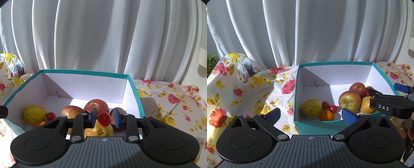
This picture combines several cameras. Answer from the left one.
whether the yellow-green fruit at (99, 130) is farther from the viewer than the small red tomato at (104, 119)
(Y/N) Y
What's the depth of the spot at pixel (54, 80) in this frame? Tell me briefly. Close to 29.0cm.
What distance is the floral tablecloth at (168, 98) from the camera at? Tell me briefly. About 35.6cm.
Estimate how far from the lens the spot at pixel (97, 103) is. Tell me briefly. The camera is 23.6cm from the spot at pixel (97, 103).
Is the spot at pixel (77, 84) set back farther from the camera than the spot at pixel (113, 40)? (Y/N) N
Depth of the spot at pixel (77, 18) from the viewer? Tell me briefly. Maybe 30.9cm.
i need the depth for the spot at pixel (97, 18)
Tell me briefly. Roughly 32.7cm.
